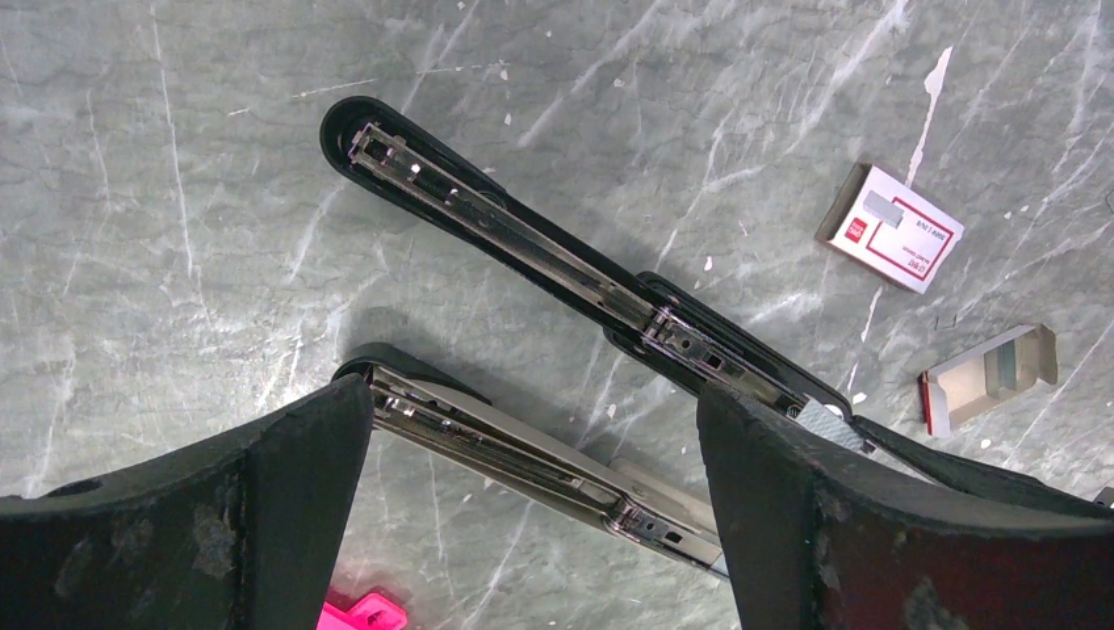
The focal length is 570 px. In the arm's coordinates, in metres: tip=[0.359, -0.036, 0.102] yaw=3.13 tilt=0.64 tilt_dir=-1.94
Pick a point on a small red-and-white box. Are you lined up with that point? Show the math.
Small red-and-white box: pixel (887, 229)
Going straight down, the gripper lands at: (483, 294)
Error right in the picture: about 0.189 m
Error up in the picture: about 0.025 m
Picture right, in the arm's axes = (cos(yaw), sin(yaw)) = (cos(3.13), sin(3.13)) = (-1.000, 0.012)
Picture up, in the arm's axes = (-sin(yaw), cos(yaw)) = (-0.012, -1.000)
Move = error right * picture right + error up * picture up = 0.189 * (-1.000, 0.012) + 0.025 * (-0.012, -1.000) = (-0.189, -0.023) m
New position = tip + move = (0.359, -0.036) + (-0.189, -0.023) = (0.170, -0.059) m
Length of the move = sqrt((-0.189)^2 + (-0.023)^2) = 0.190 m
Lined up (within 0.02 m)? 0.190 >= 0.02, so no
